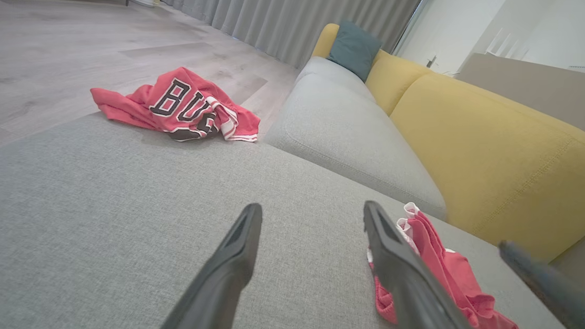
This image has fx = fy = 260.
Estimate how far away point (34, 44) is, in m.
1.084
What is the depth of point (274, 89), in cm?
217.7
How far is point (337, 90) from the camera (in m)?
1.259
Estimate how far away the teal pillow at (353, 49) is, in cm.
258.2
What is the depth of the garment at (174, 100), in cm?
34.5
